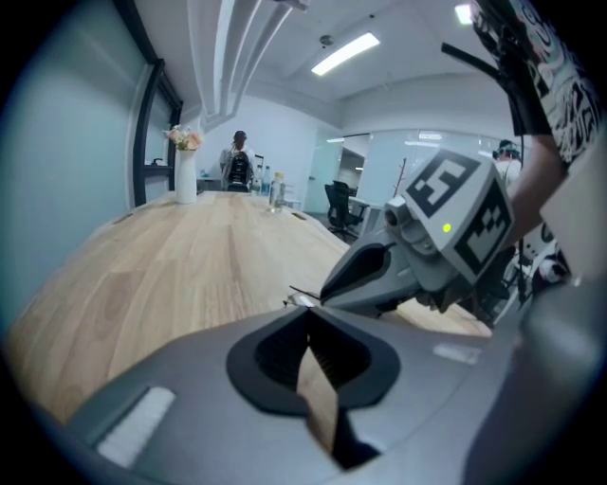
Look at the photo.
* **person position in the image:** 238,170
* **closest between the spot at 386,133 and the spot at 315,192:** the spot at 386,133
